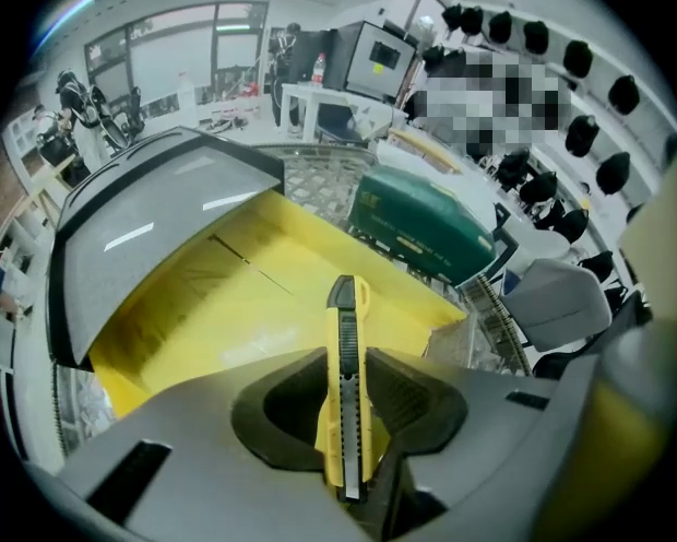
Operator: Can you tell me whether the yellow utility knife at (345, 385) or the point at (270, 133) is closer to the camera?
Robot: The yellow utility knife at (345, 385), it seems.
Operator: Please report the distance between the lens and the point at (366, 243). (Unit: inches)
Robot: 8.3 inches or so.
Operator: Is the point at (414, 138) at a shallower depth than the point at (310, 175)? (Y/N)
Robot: N.
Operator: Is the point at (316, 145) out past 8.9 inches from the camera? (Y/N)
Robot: Y.
